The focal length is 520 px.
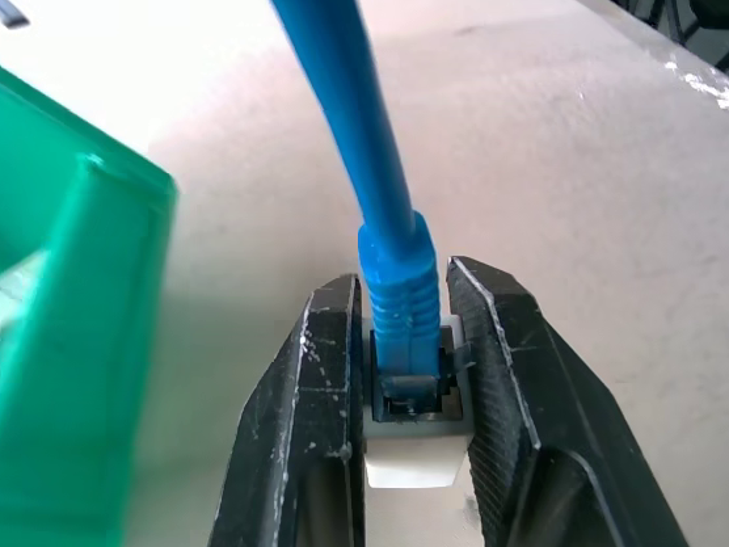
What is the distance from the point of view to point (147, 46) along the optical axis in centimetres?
31.4

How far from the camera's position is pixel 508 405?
6.5 cm

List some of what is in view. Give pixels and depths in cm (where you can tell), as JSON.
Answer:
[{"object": "blue cable", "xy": [378, 205]}, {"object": "white coupler", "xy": [408, 450], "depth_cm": 8.1}]

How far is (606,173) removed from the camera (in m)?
0.199

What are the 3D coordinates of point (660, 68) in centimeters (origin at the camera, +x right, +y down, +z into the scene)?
(15.0, -10.4, 25.6)

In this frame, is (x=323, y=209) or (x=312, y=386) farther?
(x=323, y=209)

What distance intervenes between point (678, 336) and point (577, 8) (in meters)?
0.265

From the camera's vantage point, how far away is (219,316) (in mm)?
159

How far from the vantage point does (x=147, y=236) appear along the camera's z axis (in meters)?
0.138

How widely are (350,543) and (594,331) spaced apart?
10.7 centimetres

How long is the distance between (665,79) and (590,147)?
0.255ft

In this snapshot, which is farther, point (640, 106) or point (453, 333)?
point (640, 106)

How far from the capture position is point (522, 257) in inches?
6.68

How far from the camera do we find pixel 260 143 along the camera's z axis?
0.749 ft

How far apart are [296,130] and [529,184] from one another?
4.18 inches

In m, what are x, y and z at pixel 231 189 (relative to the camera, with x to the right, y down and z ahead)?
(-0.053, -0.034, 0.205)

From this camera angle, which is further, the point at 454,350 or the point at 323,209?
the point at 323,209

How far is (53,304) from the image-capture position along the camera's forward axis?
0.334ft
